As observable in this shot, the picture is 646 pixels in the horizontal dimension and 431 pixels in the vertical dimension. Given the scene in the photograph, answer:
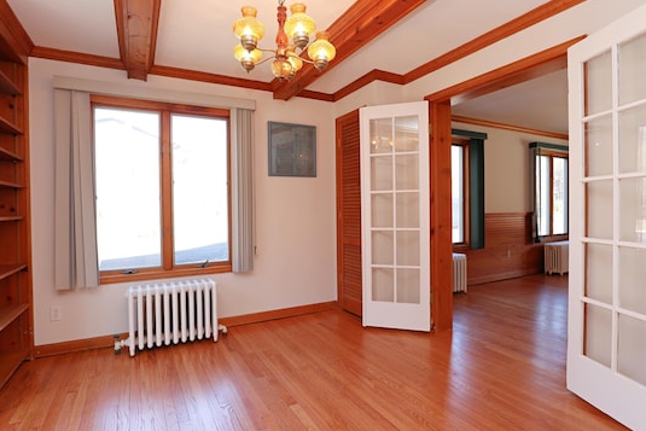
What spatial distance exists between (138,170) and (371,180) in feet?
7.14

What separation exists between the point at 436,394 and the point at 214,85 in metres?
3.27

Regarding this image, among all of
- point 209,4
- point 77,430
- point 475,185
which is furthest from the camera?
point 475,185

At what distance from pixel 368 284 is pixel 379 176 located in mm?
1069

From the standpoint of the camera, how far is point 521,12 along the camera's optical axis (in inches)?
92.4

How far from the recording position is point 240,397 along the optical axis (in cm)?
222

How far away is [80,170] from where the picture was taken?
290cm

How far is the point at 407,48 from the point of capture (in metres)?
2.89

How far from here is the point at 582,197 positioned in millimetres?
2033

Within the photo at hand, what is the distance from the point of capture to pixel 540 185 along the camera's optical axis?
19.7ft

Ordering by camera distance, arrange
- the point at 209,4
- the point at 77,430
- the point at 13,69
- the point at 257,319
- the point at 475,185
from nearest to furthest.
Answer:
the point at 77,430 < the point at 209,4 < the point at 13,69 < the point at 257,319 < the point at 475,185

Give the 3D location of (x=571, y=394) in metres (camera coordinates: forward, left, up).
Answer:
(2.13, -1.54, -1.10)

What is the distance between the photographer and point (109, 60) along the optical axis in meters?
3.07

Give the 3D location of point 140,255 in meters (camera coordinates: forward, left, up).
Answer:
(3.27, 1.68, -0.37)

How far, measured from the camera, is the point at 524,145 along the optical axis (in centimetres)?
574

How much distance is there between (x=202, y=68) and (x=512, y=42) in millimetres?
2643

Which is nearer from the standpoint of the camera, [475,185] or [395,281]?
[395,281]

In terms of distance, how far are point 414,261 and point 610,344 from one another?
162 cm

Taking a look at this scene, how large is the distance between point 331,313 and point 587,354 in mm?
2408

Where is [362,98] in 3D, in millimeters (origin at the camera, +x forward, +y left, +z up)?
(3589, -413, 1206)

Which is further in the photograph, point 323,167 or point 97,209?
point 323,167

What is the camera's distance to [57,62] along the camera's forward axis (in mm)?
2934

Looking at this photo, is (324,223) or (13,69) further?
(324,223)
